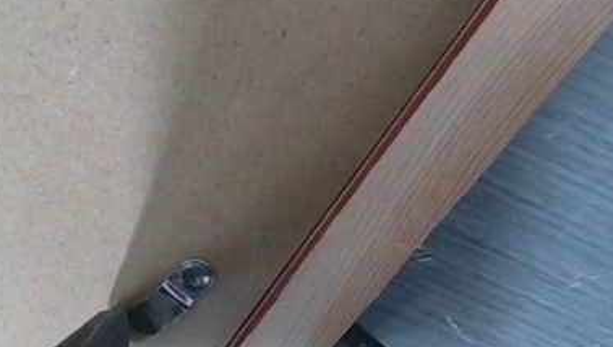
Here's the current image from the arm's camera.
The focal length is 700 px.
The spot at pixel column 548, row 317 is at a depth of 14 cm.
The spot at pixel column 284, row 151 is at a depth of 12 cm.
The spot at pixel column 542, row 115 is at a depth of 13 cm.
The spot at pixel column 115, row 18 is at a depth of 12 cm.
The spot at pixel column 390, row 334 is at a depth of 15 cm.
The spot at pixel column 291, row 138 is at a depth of 12 cm.
